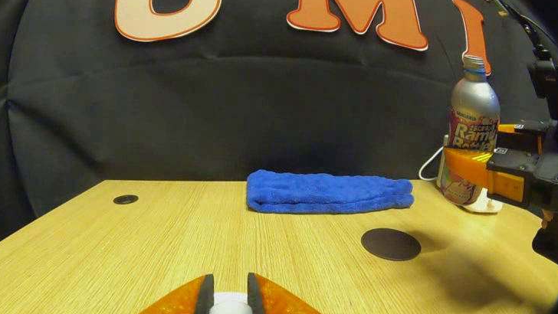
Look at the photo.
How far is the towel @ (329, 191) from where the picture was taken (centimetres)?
It's about 47.7 centimetres away.
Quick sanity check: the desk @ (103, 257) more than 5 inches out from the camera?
yes
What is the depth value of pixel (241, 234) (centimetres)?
Its depth is about 35.2 centimetres.
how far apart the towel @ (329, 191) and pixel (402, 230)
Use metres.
That's roughly 0.171 metres.
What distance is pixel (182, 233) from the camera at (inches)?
The depth is 13.5 inches.
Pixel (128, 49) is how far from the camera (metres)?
Maybe 0.464 metres.
